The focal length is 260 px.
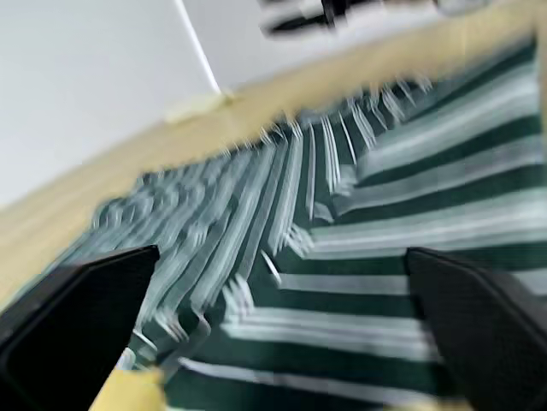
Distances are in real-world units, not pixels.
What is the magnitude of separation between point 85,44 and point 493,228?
0.866 metres

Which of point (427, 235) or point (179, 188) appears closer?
point (427, 235)

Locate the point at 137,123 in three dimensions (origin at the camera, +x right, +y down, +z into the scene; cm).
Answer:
(-39.9, -28.1, 73.9)

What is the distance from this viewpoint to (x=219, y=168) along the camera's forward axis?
1.093 feet

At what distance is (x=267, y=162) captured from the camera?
11.37 inches

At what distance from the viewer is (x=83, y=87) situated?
0.626 metres

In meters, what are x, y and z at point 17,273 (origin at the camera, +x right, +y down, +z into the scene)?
(-0.293, 0.057, 0.288)

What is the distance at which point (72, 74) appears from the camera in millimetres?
605

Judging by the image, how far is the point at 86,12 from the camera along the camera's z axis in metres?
0.609

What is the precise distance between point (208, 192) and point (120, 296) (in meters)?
0.221

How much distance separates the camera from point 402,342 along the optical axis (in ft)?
0.325

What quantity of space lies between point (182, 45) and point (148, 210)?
2.518ft

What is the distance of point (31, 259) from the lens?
12.06 inches

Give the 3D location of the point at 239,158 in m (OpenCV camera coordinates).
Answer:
(-0.049, -0.082, 0.335)

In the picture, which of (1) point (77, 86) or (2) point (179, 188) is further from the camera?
(1) point (77, 86)

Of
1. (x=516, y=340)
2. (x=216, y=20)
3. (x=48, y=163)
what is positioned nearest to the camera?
(x=516, y=340)

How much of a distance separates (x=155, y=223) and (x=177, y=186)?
0.254 ft

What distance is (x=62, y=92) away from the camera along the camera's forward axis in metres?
0.595

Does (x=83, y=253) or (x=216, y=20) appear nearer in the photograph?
(x=83, y=253)

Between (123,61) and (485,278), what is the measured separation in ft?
2.957

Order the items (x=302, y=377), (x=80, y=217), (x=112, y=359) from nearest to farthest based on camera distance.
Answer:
(x=112, y=359) → (x=302, y=377) → (x=80, y=217)

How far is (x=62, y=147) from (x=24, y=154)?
0.074 meters

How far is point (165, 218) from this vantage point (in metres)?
0.272
